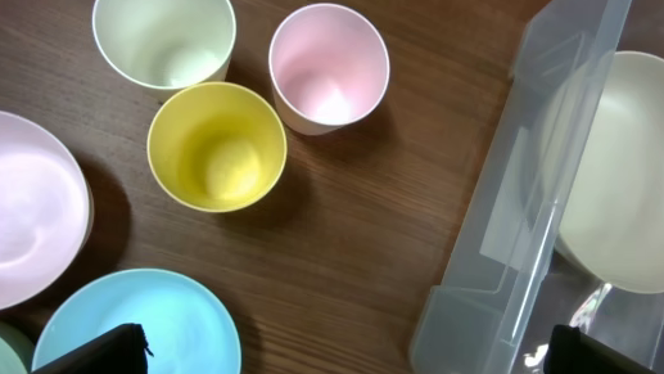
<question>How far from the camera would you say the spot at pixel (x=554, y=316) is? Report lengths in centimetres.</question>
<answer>I'd estimate 36.5 centimetres.</answer>
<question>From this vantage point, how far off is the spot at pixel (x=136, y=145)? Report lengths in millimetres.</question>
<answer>I'd estimate 314 millimetres.</answer>
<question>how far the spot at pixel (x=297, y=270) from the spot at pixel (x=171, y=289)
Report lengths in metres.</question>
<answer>About 0.092 metres, straight-line.</answer>
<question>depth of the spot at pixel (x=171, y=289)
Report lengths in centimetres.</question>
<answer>Maybe 30.2 centimetres.</answer>
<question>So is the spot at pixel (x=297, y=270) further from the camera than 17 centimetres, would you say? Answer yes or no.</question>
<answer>Yes</answer>
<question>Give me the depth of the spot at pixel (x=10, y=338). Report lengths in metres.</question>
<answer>It's roughly 0.268 metres from the lens.</answer>
